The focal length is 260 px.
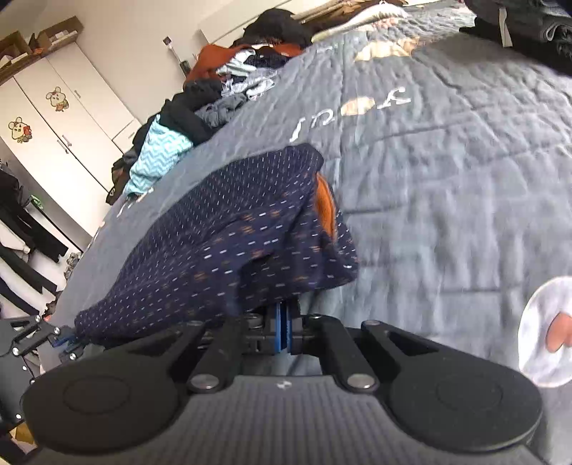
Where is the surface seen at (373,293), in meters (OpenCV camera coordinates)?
(0.058, 0.035, 0.164)

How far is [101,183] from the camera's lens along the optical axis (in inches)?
65.13

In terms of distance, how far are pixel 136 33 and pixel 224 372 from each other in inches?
92.28

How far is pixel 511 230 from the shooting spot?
135 millimetres

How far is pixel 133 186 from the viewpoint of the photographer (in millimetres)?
597

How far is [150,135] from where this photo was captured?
545 millimetres

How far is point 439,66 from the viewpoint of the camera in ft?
1.115

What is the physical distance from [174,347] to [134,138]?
87.5 centimetres

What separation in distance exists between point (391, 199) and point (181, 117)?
1.774 ft

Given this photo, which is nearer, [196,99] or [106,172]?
[196,99]

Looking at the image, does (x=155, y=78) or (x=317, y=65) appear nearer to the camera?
(x=317, y=65)

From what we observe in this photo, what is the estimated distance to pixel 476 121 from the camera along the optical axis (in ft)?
0.715

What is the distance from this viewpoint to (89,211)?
1548mm

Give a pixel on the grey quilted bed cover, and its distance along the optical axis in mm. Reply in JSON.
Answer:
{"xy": [447, 186], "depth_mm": 190}

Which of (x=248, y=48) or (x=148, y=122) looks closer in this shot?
(x=148, y=122)

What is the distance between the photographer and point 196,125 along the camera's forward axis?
1.901 ft

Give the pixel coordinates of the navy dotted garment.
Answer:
(229, 243)

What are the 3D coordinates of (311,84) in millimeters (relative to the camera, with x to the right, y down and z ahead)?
(66, -368, 551)

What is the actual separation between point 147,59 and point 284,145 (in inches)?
79.38
